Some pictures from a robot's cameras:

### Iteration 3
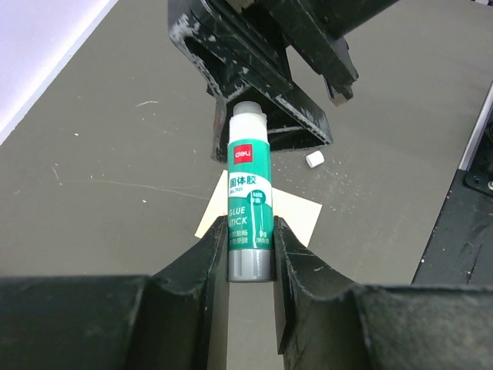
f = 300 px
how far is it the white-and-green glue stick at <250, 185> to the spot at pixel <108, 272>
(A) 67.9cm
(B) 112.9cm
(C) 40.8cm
C

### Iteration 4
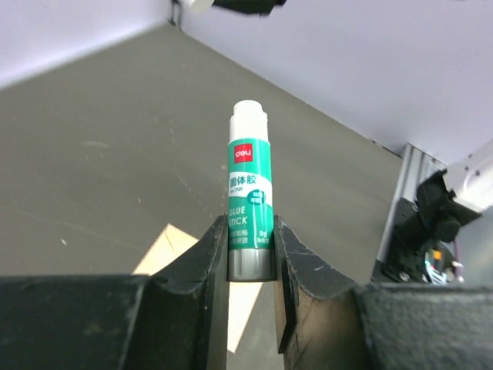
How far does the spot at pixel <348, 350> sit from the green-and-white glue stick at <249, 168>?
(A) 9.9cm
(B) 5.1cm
A
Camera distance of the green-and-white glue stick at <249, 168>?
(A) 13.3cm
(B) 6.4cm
A
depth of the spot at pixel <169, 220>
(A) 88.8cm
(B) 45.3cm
B

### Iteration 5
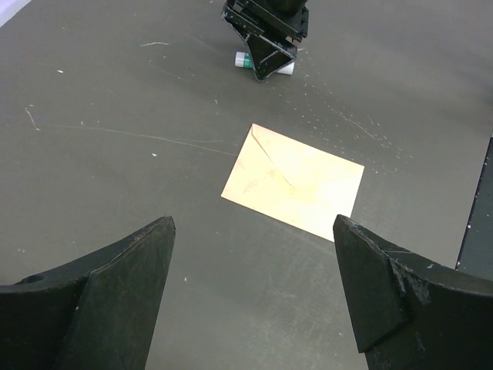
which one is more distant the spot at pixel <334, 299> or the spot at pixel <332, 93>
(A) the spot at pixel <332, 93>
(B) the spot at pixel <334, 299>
A
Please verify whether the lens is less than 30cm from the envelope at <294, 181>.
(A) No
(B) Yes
A
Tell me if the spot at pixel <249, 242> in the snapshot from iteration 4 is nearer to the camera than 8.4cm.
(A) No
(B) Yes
A
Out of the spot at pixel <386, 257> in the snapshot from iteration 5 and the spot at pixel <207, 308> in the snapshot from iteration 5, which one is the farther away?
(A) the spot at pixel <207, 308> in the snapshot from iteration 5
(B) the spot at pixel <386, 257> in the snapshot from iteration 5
A
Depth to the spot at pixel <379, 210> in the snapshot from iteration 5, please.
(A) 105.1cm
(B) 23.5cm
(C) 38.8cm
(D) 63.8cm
C
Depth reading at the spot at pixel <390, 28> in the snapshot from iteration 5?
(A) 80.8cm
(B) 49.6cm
B
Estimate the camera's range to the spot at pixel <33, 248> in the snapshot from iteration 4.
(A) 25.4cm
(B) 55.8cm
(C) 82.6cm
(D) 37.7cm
D
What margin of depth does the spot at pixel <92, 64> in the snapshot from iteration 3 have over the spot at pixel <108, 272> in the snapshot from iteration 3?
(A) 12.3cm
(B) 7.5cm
A
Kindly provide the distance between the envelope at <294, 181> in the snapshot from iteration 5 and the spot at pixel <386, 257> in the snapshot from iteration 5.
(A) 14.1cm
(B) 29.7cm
B
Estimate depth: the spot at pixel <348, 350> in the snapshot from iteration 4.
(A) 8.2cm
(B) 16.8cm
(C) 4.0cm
C
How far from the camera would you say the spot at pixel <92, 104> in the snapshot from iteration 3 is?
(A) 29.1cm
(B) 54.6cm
B
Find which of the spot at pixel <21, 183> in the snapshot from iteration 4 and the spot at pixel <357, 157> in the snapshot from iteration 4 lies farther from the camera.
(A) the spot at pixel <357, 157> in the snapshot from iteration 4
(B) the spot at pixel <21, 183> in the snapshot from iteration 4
A
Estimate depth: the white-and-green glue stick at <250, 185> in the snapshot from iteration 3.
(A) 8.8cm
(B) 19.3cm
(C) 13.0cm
C
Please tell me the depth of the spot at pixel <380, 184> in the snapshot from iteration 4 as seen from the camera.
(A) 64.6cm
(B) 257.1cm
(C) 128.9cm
A
